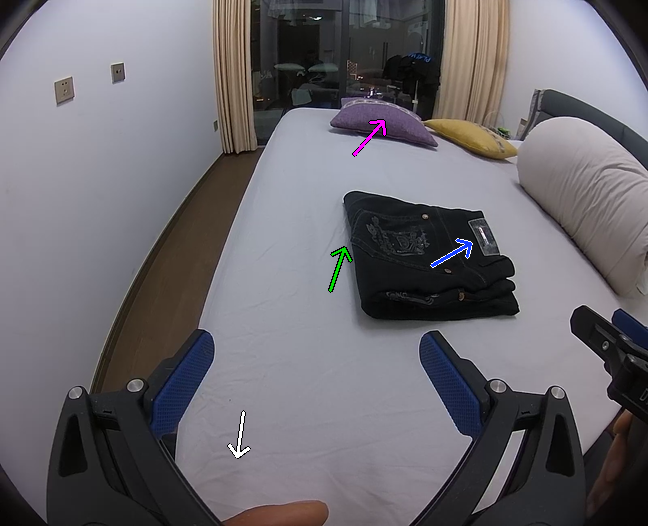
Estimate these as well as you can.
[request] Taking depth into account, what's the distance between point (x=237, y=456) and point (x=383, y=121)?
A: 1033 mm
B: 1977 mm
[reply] A
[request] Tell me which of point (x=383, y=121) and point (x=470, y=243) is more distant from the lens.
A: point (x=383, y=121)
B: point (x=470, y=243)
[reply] A
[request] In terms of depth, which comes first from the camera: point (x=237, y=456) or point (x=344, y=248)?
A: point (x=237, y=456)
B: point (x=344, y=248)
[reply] A
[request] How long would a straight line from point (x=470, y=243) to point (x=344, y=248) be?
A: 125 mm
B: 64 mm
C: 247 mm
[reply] C
